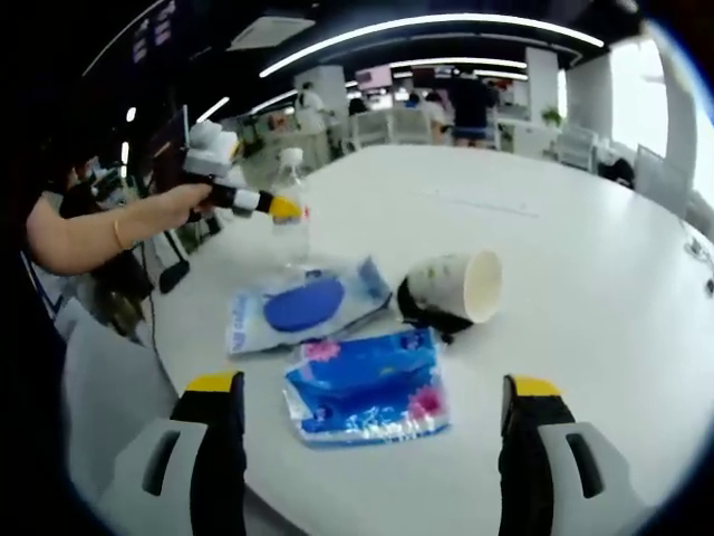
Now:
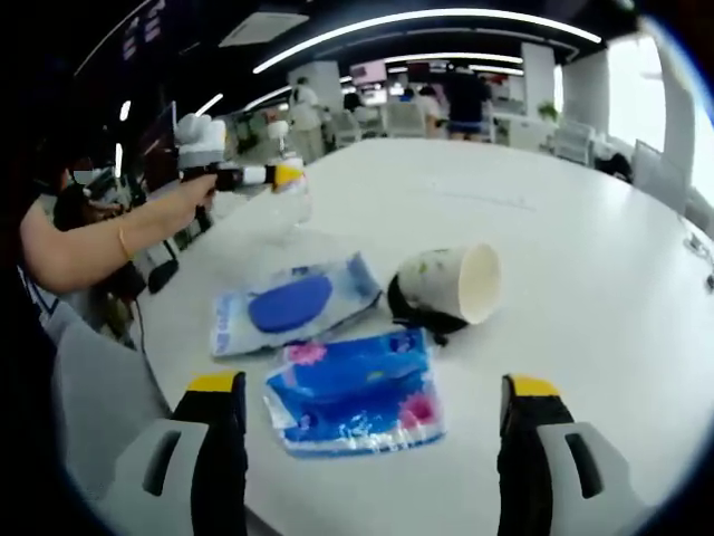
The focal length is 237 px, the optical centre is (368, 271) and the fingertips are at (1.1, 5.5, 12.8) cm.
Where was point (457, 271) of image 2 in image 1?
[463, 276]
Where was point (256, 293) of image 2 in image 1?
[270, 294]
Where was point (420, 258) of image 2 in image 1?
[427, 263]
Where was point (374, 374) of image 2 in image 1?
[386, 369]
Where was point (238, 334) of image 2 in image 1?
[254, 333]
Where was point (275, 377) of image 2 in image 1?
[293, 372]
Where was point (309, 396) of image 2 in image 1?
[326, 389]
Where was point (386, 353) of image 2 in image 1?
[396, 350]
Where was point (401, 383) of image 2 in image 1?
[410, 377]
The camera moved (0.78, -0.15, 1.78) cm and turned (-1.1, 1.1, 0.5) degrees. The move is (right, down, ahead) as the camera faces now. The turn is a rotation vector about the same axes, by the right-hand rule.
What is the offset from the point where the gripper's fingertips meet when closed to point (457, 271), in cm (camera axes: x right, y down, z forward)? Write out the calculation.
Match in image 1: (463, 276)
Lens distortion: small
Corrected for the turn = (463, 276) rotated by (1.1, -1.1, -0.5) degrees = (458, 271)
Shift in x = 458 - 457 = 1 px, too small to triangulate
Depth by eye: about 16.9 cm
Right of the camera: about 6.7 cm
Down from the camera: about 0.0 cm
Offset = (right, down, depth) - fingertips = (6.7, 0.0, 16.9) - (1.1, 5.5, 12.8) = (5.6, -5.5, 4.1) cm
Between the fingers? no
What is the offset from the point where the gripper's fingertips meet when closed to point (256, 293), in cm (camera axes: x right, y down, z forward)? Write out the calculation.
Match in image 1: (270, 294)
Lens distortion: small
Corrected for the turn = (270, 294) rotated by (1.1, -1.1, -0.5) degrees = (265, 290)
Shift in x = 265 - 256 = 9 px, too small to triangulate
Depth by eye: about 29.1 cm
Right of the camera: about -15.0 cm
Down from the camera: about 2.8 cm
Offset = (right, down, depth) - fingertips = (-15.0, 2.8, 29.1) - (1.1, 5.5, 12.8) = (-16.1, -2.7, 16.3) cm
Between the fingers? no
